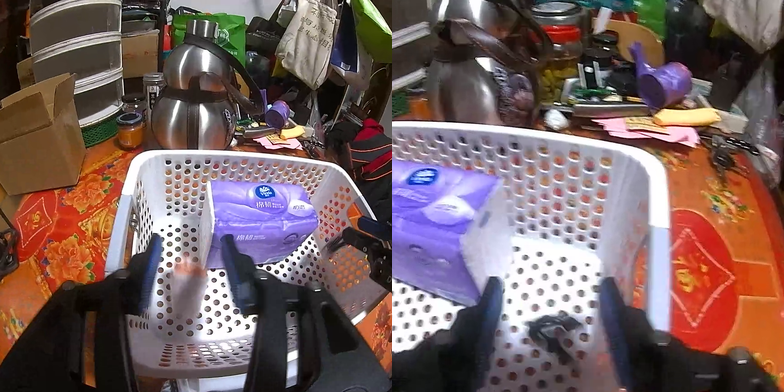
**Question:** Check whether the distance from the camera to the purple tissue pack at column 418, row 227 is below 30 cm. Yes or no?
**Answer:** yes

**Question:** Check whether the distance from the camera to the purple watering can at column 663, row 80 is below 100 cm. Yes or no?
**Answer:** yes

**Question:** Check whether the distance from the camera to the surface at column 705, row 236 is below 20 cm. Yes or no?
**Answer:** no

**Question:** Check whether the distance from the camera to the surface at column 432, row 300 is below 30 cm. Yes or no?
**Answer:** yes

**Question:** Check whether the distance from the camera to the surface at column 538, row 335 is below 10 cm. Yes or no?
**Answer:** no

